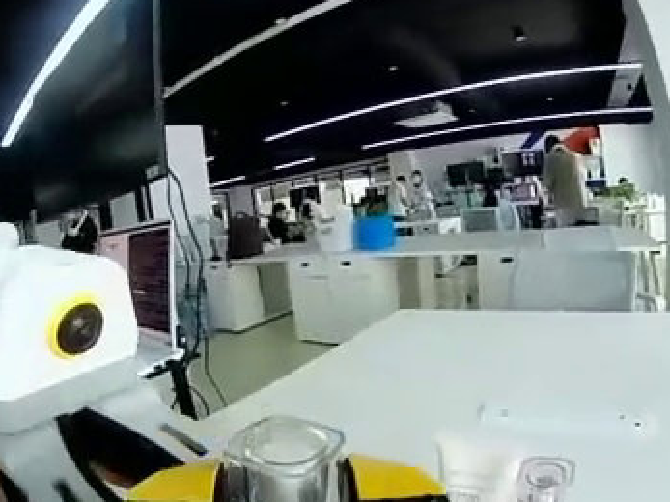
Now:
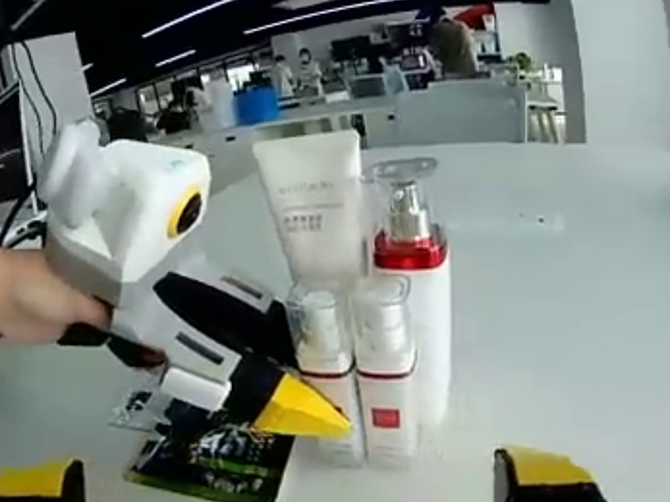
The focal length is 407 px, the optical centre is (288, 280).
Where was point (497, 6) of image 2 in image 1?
[602, 128]
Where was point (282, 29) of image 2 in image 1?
[399, 146]
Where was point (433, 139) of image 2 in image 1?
[544, 302]
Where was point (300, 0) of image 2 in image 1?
[417, 120]
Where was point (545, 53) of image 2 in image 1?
[647, 178]
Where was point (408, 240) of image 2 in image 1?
out of view
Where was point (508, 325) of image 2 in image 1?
out of view
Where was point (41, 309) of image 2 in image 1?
moved
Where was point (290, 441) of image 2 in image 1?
out of view
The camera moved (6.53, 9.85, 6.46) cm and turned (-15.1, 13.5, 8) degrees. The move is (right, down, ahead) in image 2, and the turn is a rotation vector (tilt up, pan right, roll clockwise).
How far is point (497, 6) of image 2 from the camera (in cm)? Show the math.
In image 1: (602, 128)
Lens distortion: too large to triangulate
Depth ≈ 394.1 cm
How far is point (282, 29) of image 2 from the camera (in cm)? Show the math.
In image 1: (399, 146)
Lens distortion: too large to triangulate
Depth ≈ 485.5 cm
